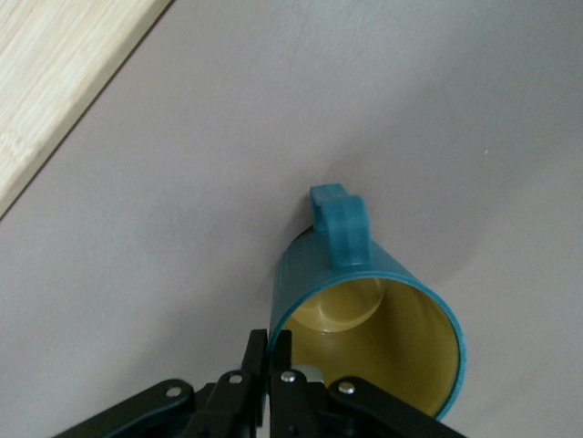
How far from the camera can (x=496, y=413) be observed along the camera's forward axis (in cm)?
25.6

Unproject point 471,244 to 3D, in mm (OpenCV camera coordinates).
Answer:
(113, 15, 223)

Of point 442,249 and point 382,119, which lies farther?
point 442,249

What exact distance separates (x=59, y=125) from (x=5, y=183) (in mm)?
49

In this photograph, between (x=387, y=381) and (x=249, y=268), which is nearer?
(x=387, y=381)

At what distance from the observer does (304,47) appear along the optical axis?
195 mm

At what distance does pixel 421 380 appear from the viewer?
16.7 cm

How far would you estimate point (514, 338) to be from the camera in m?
0.240

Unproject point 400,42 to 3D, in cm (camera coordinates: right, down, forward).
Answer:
(5.9, -9.8, 19.3)

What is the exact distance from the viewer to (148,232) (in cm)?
22.0

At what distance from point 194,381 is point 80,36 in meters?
0.225

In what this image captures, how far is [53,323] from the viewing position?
238mm

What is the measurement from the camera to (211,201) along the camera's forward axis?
0.219m

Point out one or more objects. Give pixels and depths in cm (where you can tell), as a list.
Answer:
- teal cup [364,302]
- small handle [342,224]: 13.9 cm

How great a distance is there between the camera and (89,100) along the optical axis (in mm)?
192

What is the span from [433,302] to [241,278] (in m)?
0.124

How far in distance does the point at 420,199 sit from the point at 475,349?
11.5 centimetres

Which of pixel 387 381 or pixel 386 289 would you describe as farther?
pixel 386 289
